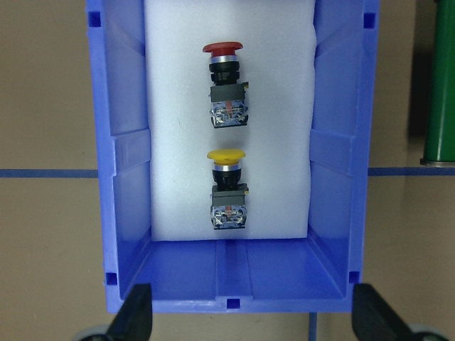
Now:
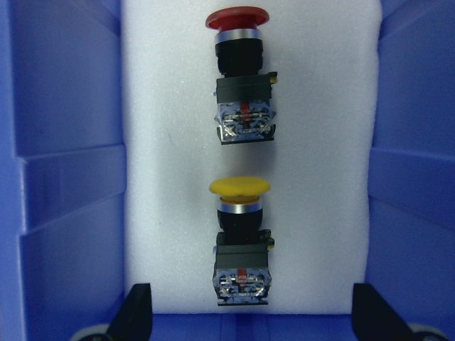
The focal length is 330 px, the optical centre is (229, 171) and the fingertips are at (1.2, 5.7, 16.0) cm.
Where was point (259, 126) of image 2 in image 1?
[237, 116]
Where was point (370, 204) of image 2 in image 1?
[311, 166]
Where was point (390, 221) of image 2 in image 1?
[324, 176]
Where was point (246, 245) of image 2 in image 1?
[230, 191]
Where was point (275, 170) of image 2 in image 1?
[249, 144]
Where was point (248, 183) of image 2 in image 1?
[231, 152]
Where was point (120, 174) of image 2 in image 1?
[147, 148]
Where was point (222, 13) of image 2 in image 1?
[213, 46]
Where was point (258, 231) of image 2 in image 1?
[238, 184]
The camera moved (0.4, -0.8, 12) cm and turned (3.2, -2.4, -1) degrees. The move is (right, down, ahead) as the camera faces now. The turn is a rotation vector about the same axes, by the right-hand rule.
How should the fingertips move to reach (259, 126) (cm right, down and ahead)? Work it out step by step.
Match in image 1: (237, 116)
Lens distortion: small
With the camera's turn undone = (237, 116) rotated by (-3.2, 2.4, 1) degrees = (252, 135)
Shift in y = 135 - 126 = 9 px, too small to triangulate
Depth by eye ≈ 19.6 cm
Right of the camera = (x - centre x) * depth / focal length = (259 - 229) * 19.6 / 330 = 1.8 cm
Down from the camera = (y - centre y) * depth / focal length = (126 - 171) * 19.6 / 330 = -2.7 cm
Offset = (right, down, depth) - fingertips = (1.8, -2.7, 19.6) - (1.2, 5.7, 16.0) = (0.6, -8.4, 3.6) cm
Between the fingers? no
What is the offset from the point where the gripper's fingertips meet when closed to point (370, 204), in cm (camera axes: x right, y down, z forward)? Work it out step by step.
Match in image 1: (311, 166)
Lens distortion: small
With the camera's turn undone = (311, 166) rotated by (-3.2, 2.4, 1) degrees = (326, 186)
Shift in x = 326 - 370 = -44 px
Pixels from centre = 326 - 229 = 97 px
Depth = (focal length * move right - pixels from centre * move ahead) / shift = (330 * 0.4 - 97 * 12) / (-44) = (132 - 1164) / (-44) = -1032 / (-44) = 23.5 cm
Right of the camera = (x - centre x) * depth / focal length = (370 - 229) * 23.5 / 330 = 10.0 cm
Down from the camera = (y - centre y) * depth / focal length = (204 - 171) * 23.5 / 330 = 2.4 cm
Offset = (right, down, depth) - fingertips = (10.0, 2.4, 23.5) - (1.2, 5.7, 16.0) = (8.8, -3.3, 7.5) cm
Between the fingers? no
